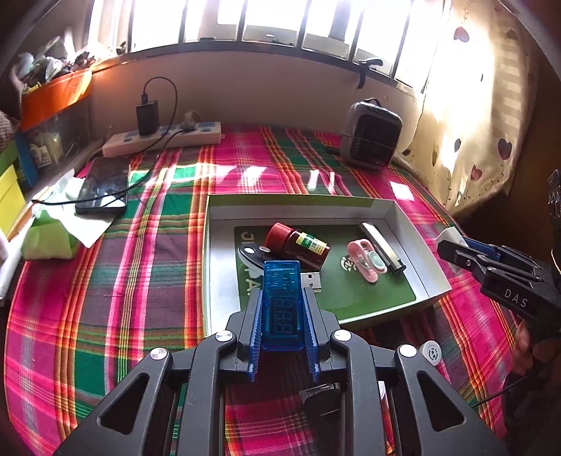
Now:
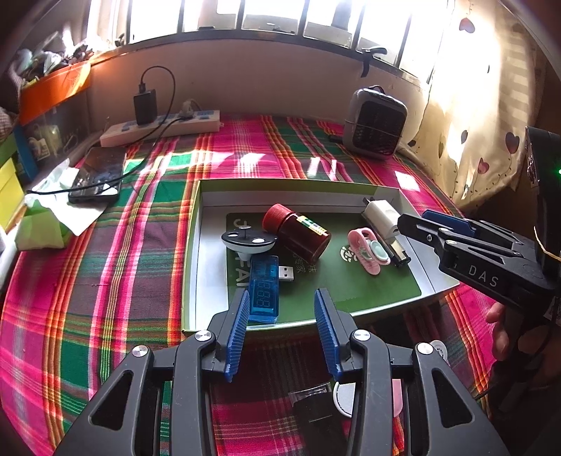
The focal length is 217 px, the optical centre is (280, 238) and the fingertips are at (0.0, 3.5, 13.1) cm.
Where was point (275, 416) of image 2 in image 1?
[287, 412]
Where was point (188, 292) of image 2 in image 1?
[204, 300]
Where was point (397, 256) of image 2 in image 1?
[393, 265]
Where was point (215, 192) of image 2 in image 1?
[223, 206]
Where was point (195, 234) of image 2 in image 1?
[207, 246]
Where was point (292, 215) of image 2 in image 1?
[294, 232]
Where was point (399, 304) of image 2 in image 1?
[395, 309]
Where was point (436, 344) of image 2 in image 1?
[430, 345]
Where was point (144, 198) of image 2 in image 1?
[152, 210]
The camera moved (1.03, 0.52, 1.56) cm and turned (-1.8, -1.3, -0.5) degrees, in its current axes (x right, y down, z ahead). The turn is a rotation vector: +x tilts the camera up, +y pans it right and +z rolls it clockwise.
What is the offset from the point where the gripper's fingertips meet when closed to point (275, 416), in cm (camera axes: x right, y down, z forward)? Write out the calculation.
Match in image 1: (287, 412)
Lens distortion: too large to triangulate
Estimated depth ~ 10.7 cm
Right of the camera ~ -0.3 cm
Down from the camera ~ 11.7 cm
Offset = (right, down, depth) - fingertips = (-0.3, 11.7, 10.7) - (0.0, 3.5, 13.1) = (-0.3, 8.2, -2.4) cm
Between the fingers? no
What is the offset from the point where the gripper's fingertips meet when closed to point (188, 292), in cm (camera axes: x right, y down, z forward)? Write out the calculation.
Match in image 1: (204, 300)
Lens distortion: too large to triangulate
Estimated depth ~ 13.1 cm
Right of the camera ~ -6.1 cm
Down from the camera ~ 3.5 cm
Offset = (right, down, depth) - fingertips = (-6.1, 3.5, 13.1) - (0.0, 3.5, 13.1) = (-6.1, 0.0, 0.0) cm
Between the fingers? no
